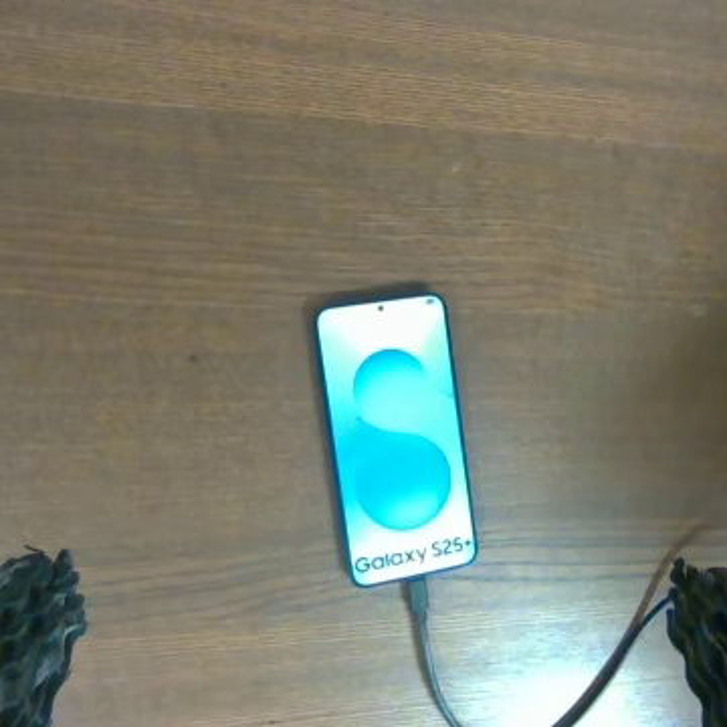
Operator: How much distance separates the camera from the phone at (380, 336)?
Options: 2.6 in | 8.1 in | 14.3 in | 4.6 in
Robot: 14.3 in
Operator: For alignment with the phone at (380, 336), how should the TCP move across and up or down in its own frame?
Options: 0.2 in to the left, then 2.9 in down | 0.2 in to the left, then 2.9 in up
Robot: 0.2 in to the left, then 2.9 in down
